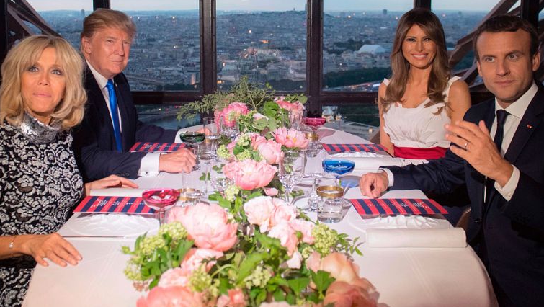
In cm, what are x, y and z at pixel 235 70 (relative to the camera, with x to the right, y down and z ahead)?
(-34, -77, 523)

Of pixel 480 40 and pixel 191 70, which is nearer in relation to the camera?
pixel 480 40

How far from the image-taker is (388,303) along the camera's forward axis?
4.45ft

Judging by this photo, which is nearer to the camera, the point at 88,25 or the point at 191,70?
the point at 88,25

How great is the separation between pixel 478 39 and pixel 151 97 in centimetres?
351

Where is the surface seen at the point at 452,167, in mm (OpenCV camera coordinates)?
(807, 63, 2489)

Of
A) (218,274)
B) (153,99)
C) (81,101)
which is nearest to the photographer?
(218,274)

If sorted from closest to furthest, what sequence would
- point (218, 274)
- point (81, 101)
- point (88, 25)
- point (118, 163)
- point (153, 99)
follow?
point (218, 274), point (81, 101), point (118, 163), point (88, 25), point (153, 99)

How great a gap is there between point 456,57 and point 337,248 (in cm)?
416

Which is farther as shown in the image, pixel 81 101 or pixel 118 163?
pixel 118 163

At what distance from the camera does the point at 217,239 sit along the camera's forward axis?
40.6 inches

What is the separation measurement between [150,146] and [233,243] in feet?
7.85

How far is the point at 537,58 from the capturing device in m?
2.12

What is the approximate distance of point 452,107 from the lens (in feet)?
11.0

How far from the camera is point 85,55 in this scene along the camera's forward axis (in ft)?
10.6

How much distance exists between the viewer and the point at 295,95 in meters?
3.54

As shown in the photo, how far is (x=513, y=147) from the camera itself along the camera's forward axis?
1979mm

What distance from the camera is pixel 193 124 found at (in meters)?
5.30

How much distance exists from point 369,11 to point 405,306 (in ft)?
13.6

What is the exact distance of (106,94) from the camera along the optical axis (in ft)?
10.7

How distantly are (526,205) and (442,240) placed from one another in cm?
31

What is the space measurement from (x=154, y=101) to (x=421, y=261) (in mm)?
3948

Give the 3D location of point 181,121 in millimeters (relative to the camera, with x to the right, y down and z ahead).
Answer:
(-848, -302, 5252)
